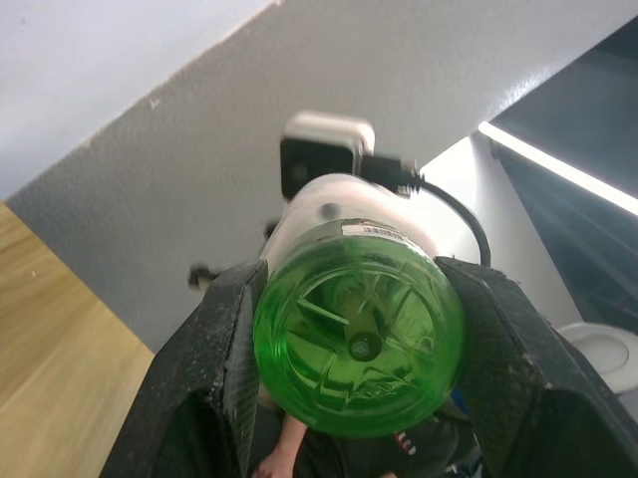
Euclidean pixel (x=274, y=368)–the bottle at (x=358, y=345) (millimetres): 18
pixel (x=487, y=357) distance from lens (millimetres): 70
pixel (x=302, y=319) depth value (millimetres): 82
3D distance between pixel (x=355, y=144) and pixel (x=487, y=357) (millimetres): 132
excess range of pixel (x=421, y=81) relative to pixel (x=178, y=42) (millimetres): 189
